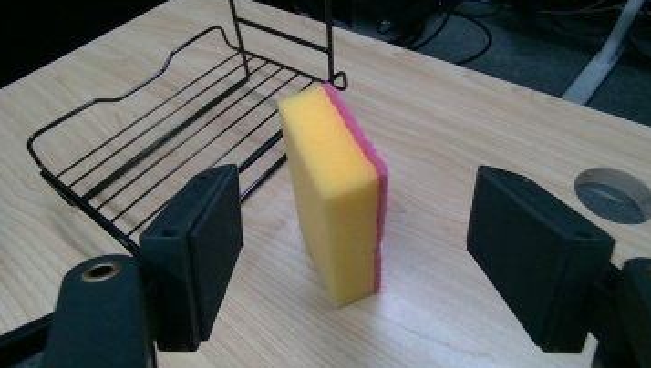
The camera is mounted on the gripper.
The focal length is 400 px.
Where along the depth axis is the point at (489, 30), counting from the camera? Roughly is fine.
1.60 m.
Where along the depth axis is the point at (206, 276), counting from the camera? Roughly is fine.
0.08 m.
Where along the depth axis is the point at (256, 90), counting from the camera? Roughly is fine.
0.39 m.
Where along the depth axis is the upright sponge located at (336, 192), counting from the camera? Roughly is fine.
0.16 m.
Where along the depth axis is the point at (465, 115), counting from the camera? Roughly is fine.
0.34 m.
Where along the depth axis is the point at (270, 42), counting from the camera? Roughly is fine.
0.44 m.
